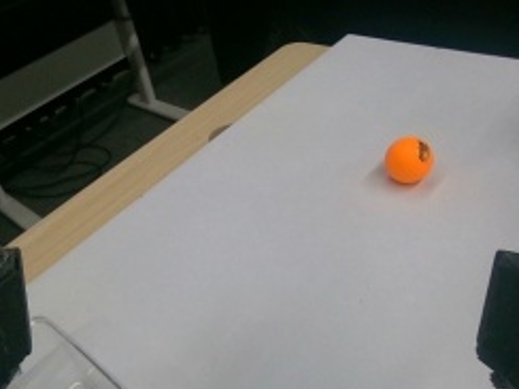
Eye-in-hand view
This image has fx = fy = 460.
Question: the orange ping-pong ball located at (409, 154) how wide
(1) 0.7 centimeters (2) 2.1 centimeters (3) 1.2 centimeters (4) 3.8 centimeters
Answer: 4

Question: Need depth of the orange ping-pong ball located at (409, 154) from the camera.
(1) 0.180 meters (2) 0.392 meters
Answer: 2

